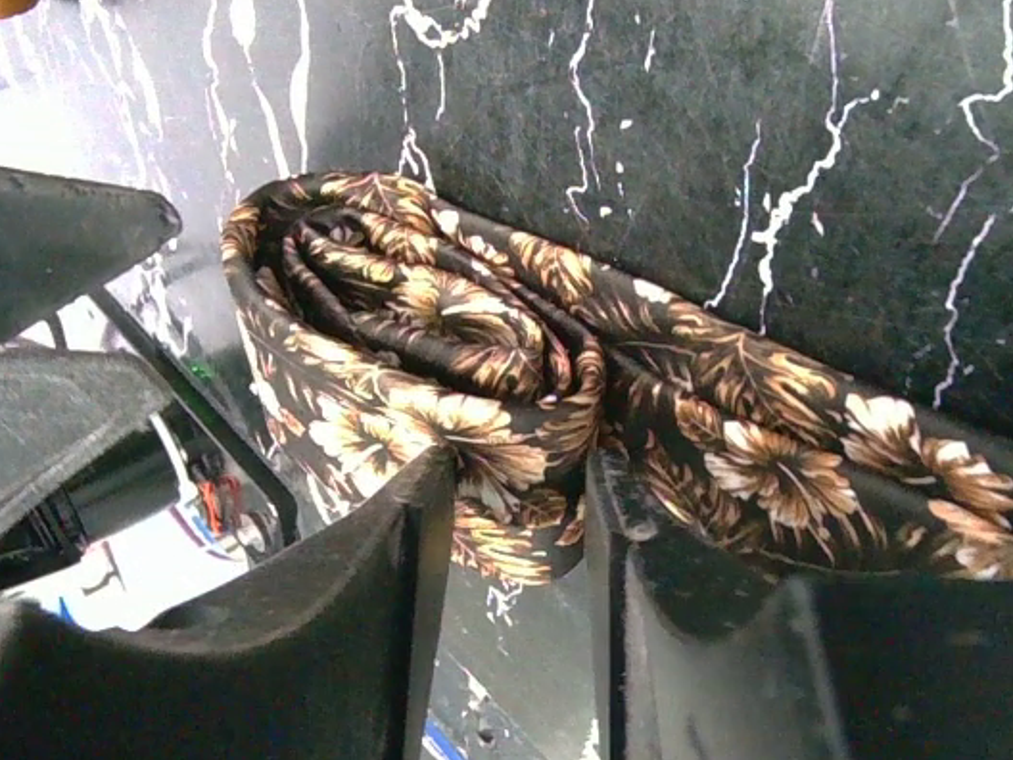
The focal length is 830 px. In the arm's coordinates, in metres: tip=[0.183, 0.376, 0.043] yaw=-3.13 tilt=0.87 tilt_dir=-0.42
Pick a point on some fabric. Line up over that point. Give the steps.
Fabric: pixel (440, 329)
Spot straight below the gripper: (514, 463)
Offset right in the picture ≈ -0.023 m
Offset up in the picture ≈ 0.017 m
Picture right, in the arm's axes = (cos(yaw), sin(yaw)) = (cos(-3.13), sin(-3.13)) = (-1.000, -0.012)
Picture up, in the arm's axes = (-sin(yaw), cos(yaw)) = (0.012, -1.000)
Move = offset right · picture right + offset up · picture up = -0.023 · (-1.000, -0.012) + 0.017 · (0.012, -1.000) = (0.023, -0.017) m
New position = tip + move = (0.183, 0.376) + (0.023, -0.017) = (0.206, 0.359) m
Length of the move = √(0.023² + (-0.017)²) = 0.029 m
Lined up before the move (within 0.02 m)? 0.029 ≥ 0.02, so no
